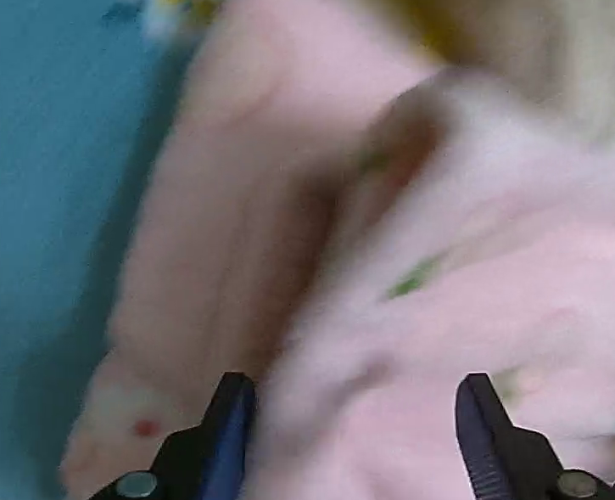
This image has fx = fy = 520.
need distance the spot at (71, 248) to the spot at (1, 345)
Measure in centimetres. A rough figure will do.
Around 5 cm
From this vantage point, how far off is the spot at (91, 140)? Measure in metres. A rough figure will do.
Around 0.18 m
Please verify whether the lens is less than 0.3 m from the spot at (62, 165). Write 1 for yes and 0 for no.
1
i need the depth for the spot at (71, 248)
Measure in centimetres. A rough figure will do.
Around 18 cm
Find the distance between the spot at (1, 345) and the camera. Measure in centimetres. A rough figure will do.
Around 17 cm
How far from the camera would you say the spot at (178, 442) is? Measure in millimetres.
Around 94 mm
